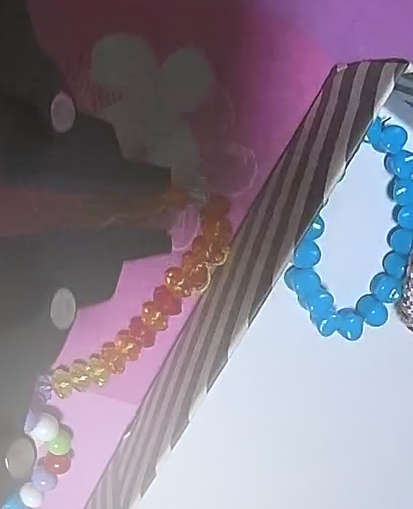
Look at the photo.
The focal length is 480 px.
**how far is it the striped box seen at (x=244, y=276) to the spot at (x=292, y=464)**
Roughly 4.1 in.

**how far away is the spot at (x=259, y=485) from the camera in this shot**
Depth: 7.3 in.

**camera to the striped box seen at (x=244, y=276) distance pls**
That's 4.9 in.

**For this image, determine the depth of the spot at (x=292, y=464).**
Around 7.2 in.

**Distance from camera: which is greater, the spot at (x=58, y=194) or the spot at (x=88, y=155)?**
The spot at (x=58, y=194), by depth.

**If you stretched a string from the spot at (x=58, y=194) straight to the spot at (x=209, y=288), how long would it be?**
Close to 2.0 in.

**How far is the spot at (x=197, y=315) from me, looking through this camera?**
The spot at (x=197, y=315) sits about 5.7 in away.

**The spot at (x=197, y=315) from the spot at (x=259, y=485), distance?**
Approximately 3.6 in.

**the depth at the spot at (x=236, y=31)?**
That's 4.9 in.

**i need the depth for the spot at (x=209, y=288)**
Depth: 5.7 in.

